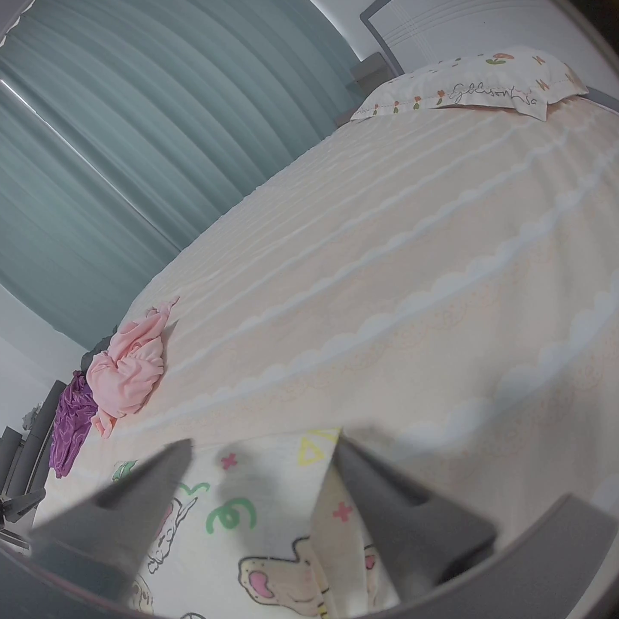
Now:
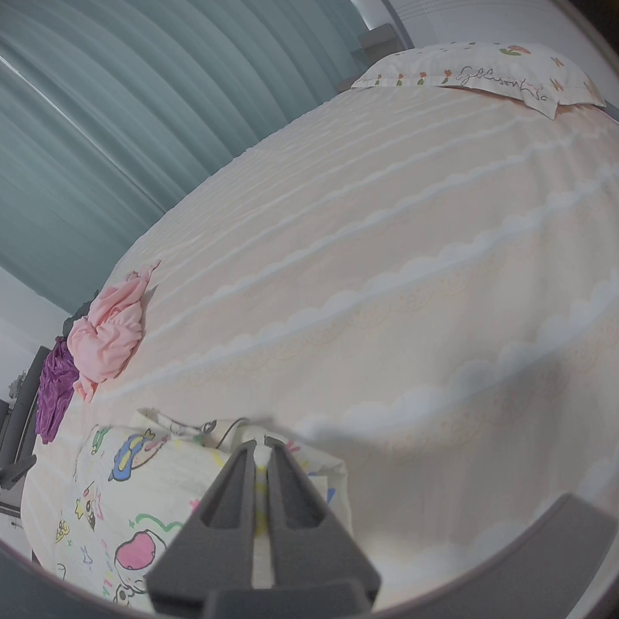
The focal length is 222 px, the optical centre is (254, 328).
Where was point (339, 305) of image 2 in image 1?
[374, 328]
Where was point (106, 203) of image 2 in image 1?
[123, 243]
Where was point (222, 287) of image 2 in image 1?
[248, 319]
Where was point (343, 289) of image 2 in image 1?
[376, 312]
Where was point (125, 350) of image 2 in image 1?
[146, 384]
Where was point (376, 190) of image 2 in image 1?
[393, 215]
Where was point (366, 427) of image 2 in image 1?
[418, 449]
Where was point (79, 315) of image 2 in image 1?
[98, 350]
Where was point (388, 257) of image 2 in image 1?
[416, 277]
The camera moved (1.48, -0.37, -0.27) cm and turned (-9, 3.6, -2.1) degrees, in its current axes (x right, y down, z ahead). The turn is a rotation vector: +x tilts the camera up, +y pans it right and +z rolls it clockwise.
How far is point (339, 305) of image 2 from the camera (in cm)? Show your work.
Match in image 1: (374, 328)
Lens distortion: too large to triangulate
Depth by eye ~ 14.6 cm
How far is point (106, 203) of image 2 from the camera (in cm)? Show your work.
Match in image 1: (123, 243)
Lens distortion: too large to triangulate
Depth by eye ~ 121.8 cm
